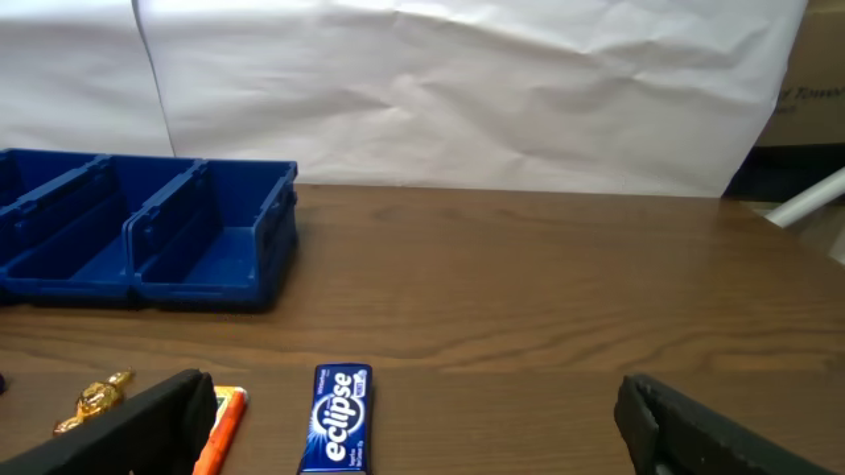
To look directly at the tray at <145, 231>, should a person facing the camera head-on turn right or left?
right
Which way should I push the gold candy at <91, 399> to get it closer to the blue pack: left or right, from the camera's view?
right
Moving the center of a region of interest from the blue pack over to the gold candy at <91, 399>, is the horizontal move to the left or right?
left
Imagine arms parked at each side of the frame. Which arm, right or left, would need to stretch less to reach the tray at <145, 231>?
left
